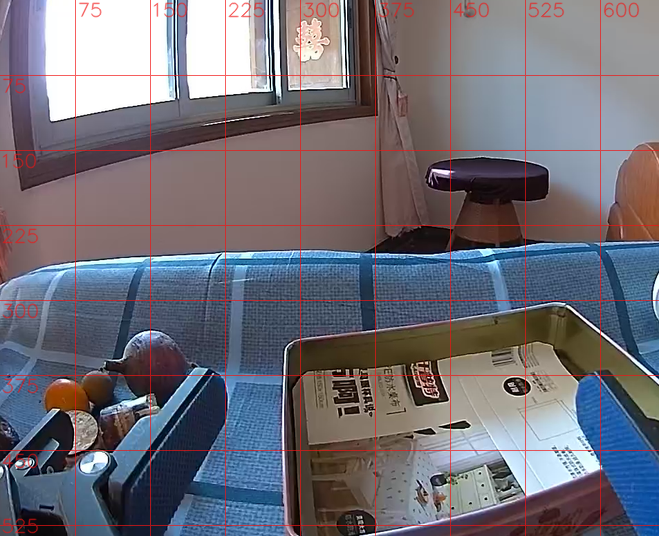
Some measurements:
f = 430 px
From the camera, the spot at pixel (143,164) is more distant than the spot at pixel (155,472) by 1.137 m.
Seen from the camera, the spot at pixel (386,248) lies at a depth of 2.402 m.
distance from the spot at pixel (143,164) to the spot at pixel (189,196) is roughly 0.218 m
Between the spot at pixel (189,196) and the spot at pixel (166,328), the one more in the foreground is the spot at pixel (166,328).
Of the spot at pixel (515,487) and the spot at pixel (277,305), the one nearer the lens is the spot at pixel (515,487).
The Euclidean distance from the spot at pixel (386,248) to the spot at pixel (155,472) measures 2.357 m.
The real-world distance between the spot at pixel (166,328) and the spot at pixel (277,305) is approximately 0.098 m.
